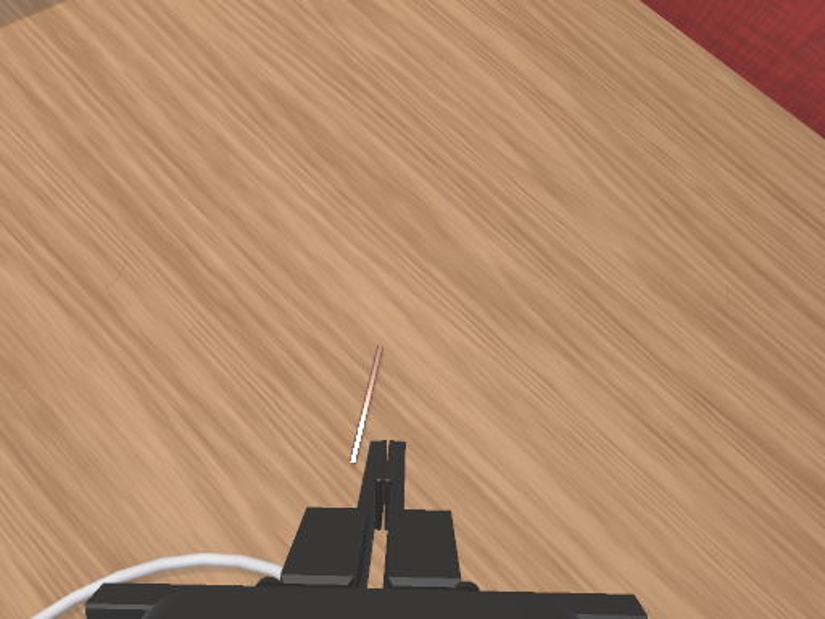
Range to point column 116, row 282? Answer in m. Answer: 0.285 m
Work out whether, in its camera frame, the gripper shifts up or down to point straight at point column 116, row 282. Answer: up
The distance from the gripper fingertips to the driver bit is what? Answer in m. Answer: 0.125 m
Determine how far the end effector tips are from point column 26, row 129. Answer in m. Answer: 0.342 m
